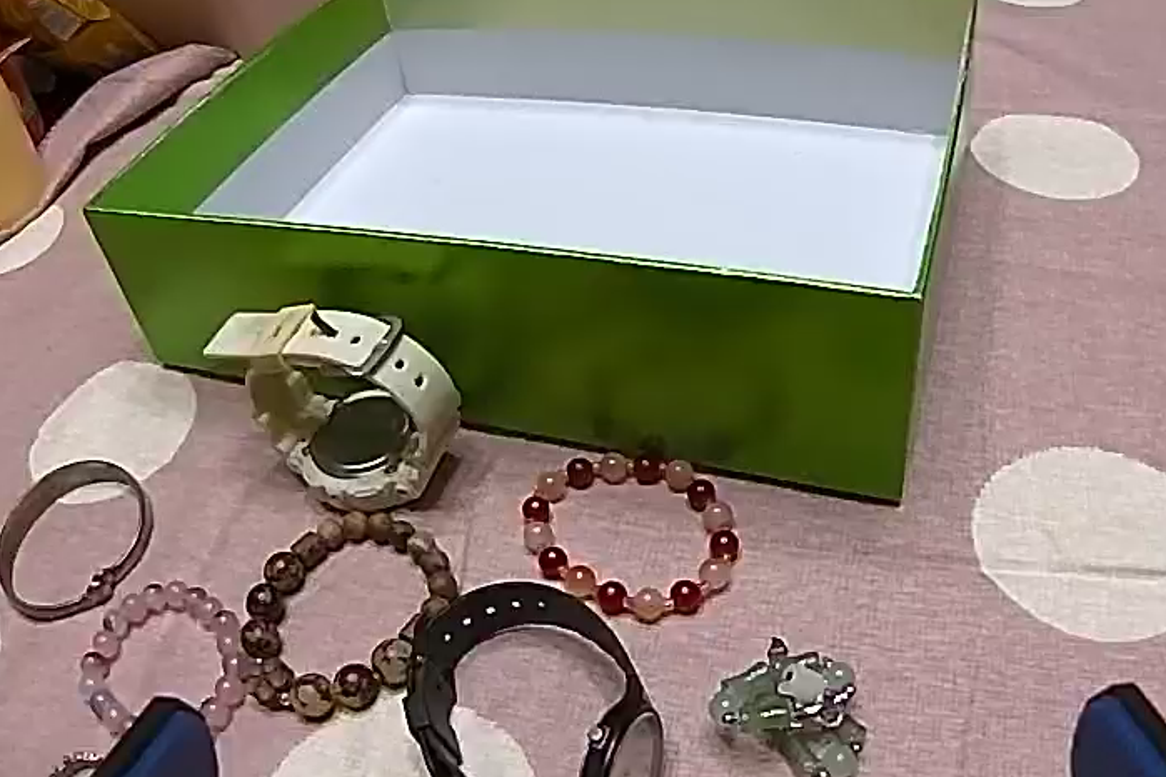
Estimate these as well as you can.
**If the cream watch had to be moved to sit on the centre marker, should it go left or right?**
right

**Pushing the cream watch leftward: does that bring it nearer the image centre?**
no

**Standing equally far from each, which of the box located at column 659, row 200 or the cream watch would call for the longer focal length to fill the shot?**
the cream watch

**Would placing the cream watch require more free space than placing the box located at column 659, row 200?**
no

